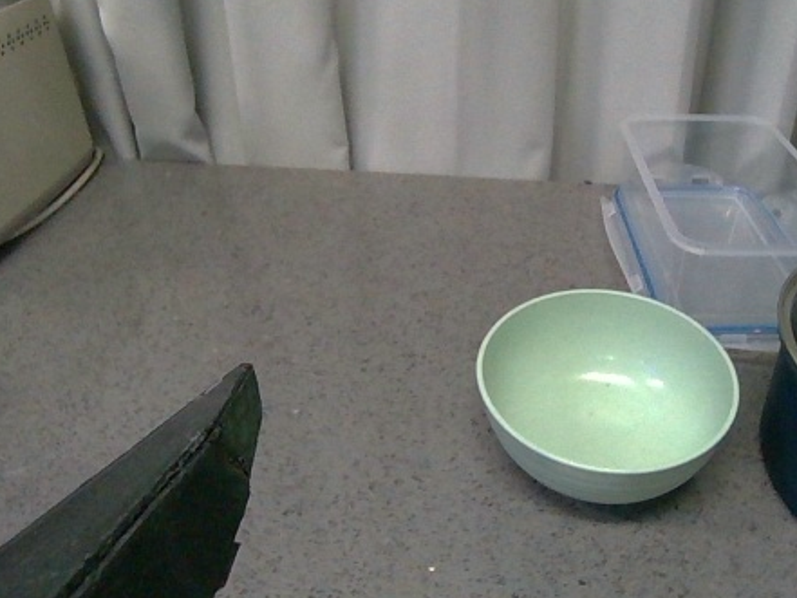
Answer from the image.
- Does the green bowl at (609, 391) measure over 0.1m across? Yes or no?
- yes
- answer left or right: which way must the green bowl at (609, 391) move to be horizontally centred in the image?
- left
